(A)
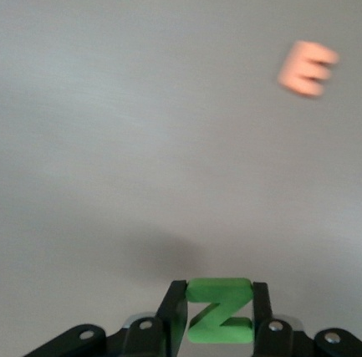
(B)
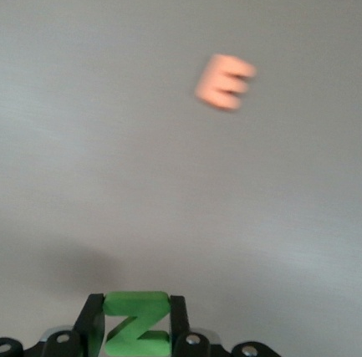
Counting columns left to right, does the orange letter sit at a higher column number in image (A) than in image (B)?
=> yes
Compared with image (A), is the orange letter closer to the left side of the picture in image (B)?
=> yes
